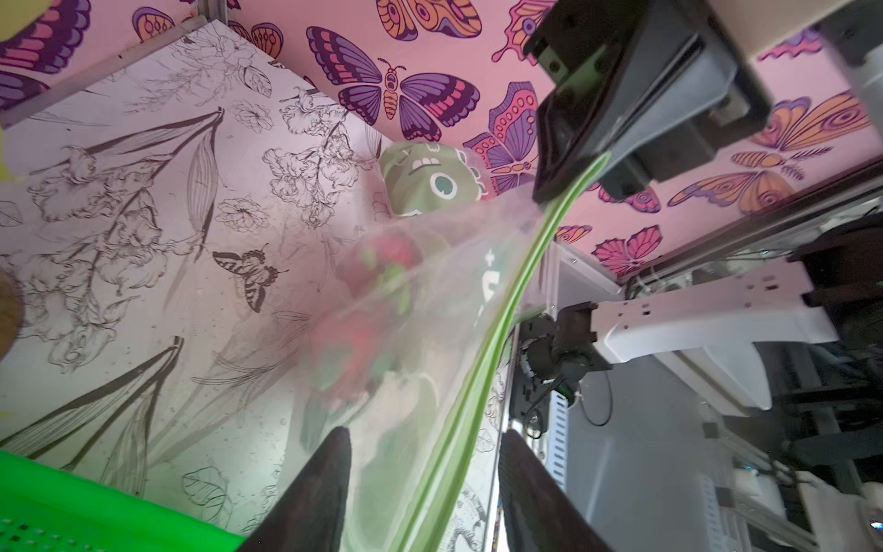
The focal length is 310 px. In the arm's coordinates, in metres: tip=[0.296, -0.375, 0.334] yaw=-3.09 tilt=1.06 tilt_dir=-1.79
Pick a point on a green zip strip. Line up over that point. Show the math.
Green zip strip: pixel (507, 306)
Going straight down, the gripper lands at: (305, 459)
Error right in the picture ≈ 0.025 m
Error up in the picture ≈ 0.042 m
Picture right, in the arm's axes = (cos(yaw), sin(yaw)) = (cos(-3.09), sin(-3.09)) = (-0.999, -0.052)
Picture up, in the arm's axes = (-sin(yaw), cos(yaw)) = (0.052, -0.999)
Move = error right * picture right + error up * picture up = 0.025 * (-0.999, -0.052) + 0.042 * (0.052, -0.999) = (-0.023, -0.043) m
New position = tip + move = (0.296, -0.375) + (-0.023, -0.043) = (0.273, -0.418) m
Distance to move = sqrt((-0.023)^2 + (-0.043)^2) = 0.049 m
Lined up already (within 0.02 m)? 0.049 >= 0.02, so no
